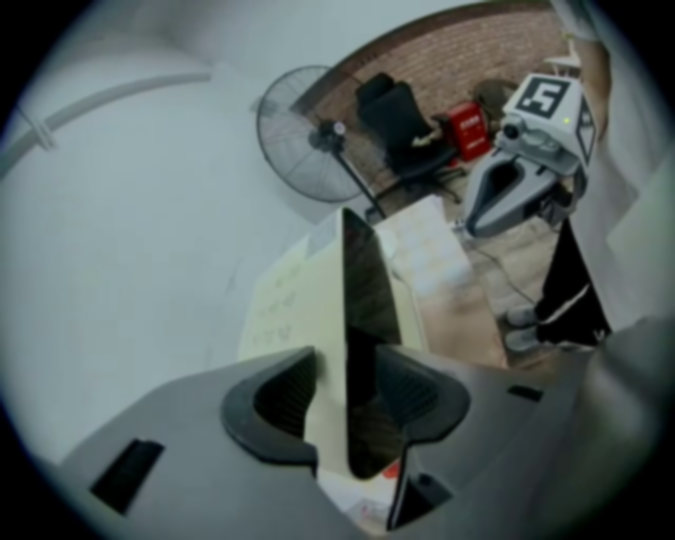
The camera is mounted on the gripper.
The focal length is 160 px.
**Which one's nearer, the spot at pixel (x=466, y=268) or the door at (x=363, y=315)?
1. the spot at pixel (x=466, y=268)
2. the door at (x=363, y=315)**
2

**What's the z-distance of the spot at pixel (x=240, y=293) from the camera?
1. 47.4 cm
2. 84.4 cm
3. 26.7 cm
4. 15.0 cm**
1

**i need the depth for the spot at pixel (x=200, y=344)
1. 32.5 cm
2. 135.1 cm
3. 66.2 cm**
1

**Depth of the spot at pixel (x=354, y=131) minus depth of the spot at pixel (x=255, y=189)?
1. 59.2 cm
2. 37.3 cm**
1

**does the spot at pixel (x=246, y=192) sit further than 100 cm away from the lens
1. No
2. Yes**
1

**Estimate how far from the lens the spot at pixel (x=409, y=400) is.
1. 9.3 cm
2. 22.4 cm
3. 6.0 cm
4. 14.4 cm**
3

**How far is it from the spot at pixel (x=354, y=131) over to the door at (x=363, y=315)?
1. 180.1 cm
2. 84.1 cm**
1

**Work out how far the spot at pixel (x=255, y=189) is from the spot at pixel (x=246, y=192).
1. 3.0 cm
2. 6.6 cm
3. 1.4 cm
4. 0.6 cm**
2

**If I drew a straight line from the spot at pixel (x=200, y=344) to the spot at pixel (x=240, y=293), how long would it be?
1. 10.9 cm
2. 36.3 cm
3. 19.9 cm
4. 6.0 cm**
3

